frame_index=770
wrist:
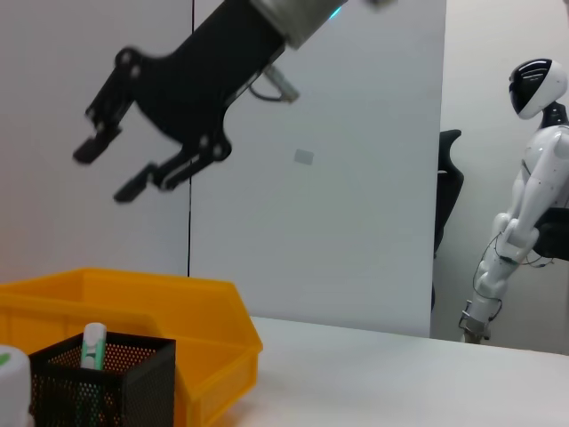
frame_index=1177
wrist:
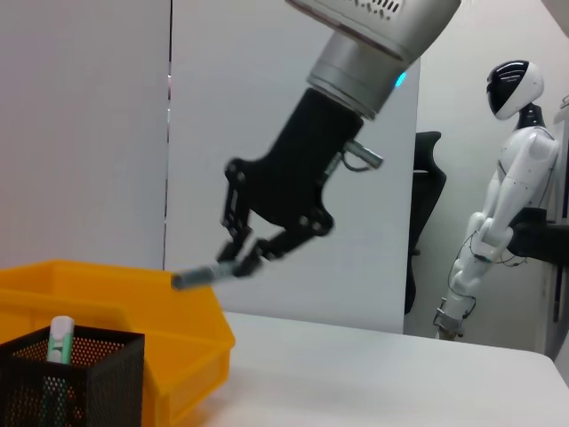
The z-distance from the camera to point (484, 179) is 2315 millimetres.
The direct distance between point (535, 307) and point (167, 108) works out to 1906 millimetres.
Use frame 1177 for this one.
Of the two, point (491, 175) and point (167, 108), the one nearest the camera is point (167, 108).
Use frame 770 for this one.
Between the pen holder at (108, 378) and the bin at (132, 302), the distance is 252 millimetres.
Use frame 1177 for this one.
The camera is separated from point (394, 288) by 811 millimetres.
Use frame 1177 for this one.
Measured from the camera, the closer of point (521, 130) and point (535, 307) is point (521, 130).
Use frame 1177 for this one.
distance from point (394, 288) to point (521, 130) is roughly 1261 millimetres
